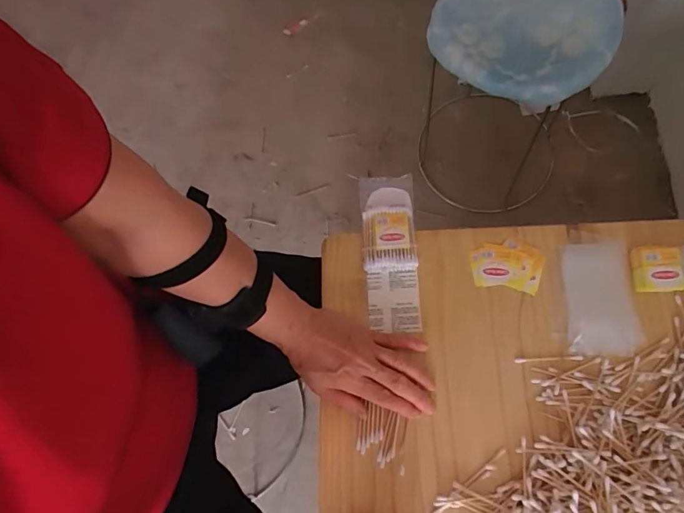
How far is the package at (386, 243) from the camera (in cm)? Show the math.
Endpoints: (384, 176), (396, 333)
Real size ≈ 18.2 cm
Apparent size = √((396 − 384)² + (333 − 176)²) = 157 px
Focal length ≈ 430 px
Distance from the camera = focal length × real size / apparent size = 430 × 18.2 / 157 = 49.8 cm
